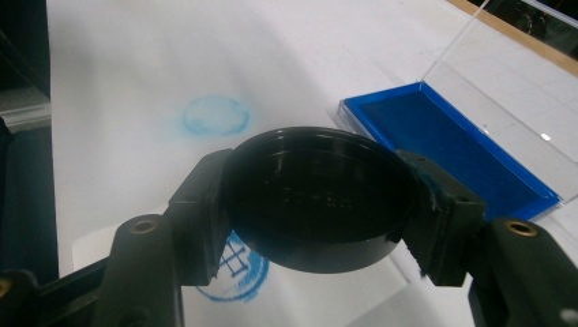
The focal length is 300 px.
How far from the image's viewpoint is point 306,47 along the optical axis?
11.85 inches

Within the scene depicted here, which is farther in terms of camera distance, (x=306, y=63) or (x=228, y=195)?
(x=306, y=63)

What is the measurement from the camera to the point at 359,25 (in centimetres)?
34.7

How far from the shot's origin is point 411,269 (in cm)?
16.3

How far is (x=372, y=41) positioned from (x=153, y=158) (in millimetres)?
261

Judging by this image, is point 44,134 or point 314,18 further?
point 314,18

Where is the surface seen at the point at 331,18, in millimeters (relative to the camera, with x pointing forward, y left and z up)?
(350, -52, 172)

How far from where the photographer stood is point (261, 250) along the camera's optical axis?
0.08 m

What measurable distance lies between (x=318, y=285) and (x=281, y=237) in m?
0.09

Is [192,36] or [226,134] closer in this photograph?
[226,134]

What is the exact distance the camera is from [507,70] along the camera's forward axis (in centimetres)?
32.5

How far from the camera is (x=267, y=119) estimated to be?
22.6 centimetres

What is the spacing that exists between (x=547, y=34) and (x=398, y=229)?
0.698 feet

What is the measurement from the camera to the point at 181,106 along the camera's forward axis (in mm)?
224

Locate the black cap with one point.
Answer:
(321, 198)

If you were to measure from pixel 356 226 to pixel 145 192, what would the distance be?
0.14m

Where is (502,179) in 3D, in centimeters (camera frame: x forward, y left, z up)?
(19.5, -14.2, -1.1)

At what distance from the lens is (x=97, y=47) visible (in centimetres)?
25.8
